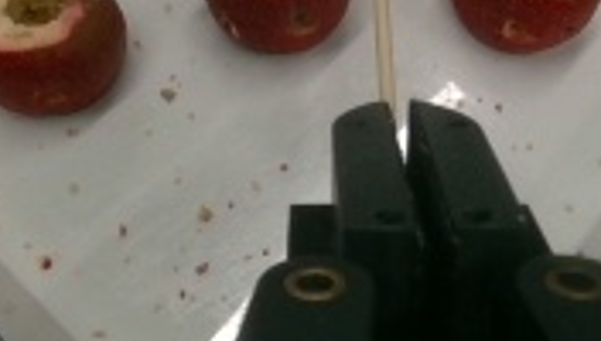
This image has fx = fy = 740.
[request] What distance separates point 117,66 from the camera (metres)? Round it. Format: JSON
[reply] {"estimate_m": 0.14}
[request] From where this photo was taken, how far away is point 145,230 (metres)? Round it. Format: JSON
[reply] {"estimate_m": 0.13}
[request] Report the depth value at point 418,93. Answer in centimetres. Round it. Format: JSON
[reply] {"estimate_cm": 15}
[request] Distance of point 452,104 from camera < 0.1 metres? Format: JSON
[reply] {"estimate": false}
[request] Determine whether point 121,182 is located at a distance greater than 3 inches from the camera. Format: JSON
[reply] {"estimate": true}
